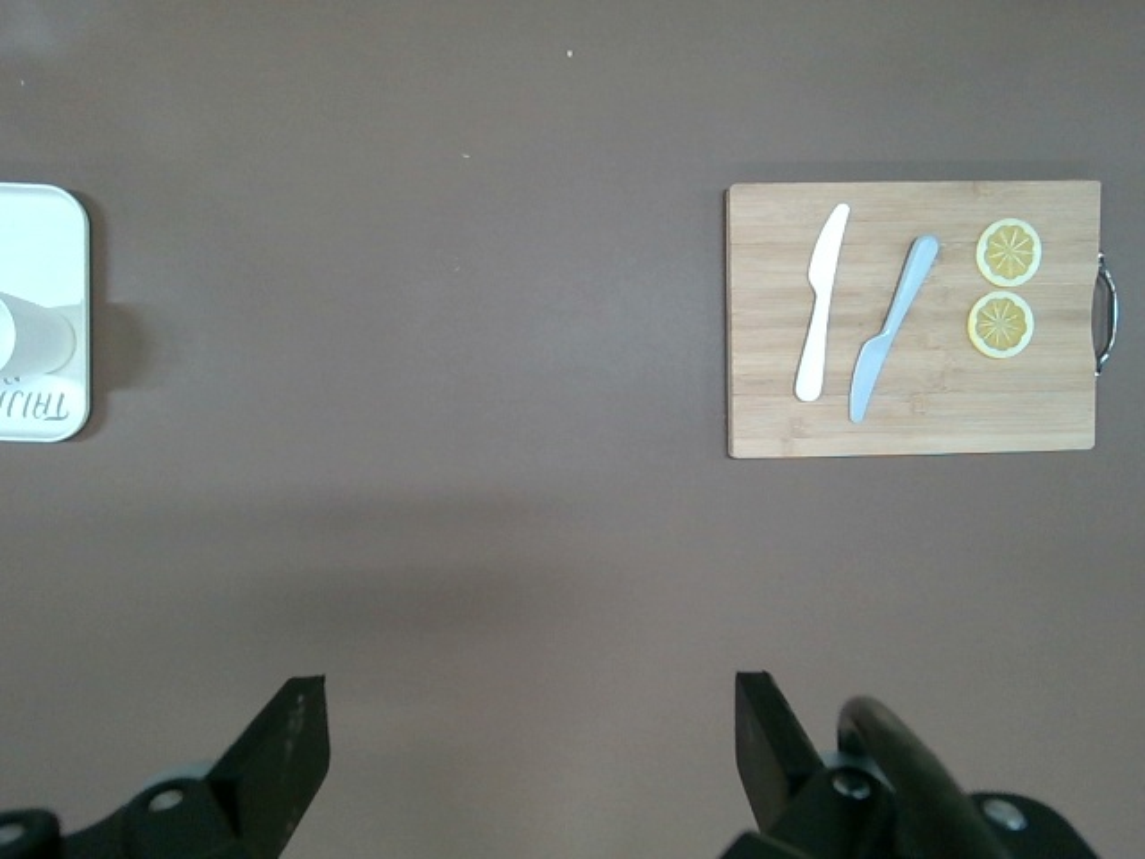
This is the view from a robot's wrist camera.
To tow the white cup further from the centre of the photo, which side of it should the rope be tied to, left or right?
left
Should the camera swing right or left to carry the white cup away from the centre of the view?
right
